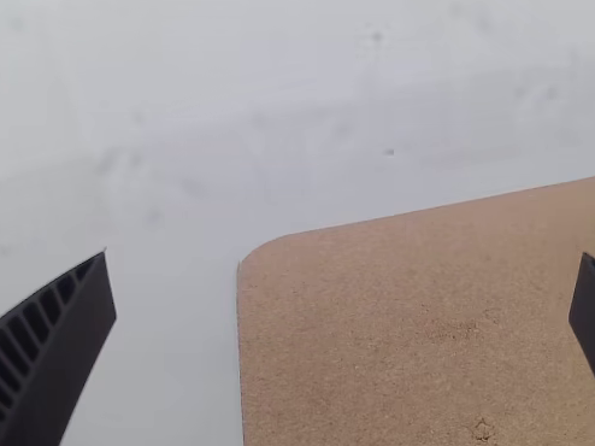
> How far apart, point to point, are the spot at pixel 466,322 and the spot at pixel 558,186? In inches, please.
5.9 inches
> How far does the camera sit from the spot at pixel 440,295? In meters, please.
0.387 meters
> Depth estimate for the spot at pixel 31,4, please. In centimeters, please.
64.1 centimeters
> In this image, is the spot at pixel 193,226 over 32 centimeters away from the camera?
yes
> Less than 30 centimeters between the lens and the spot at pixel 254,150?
no
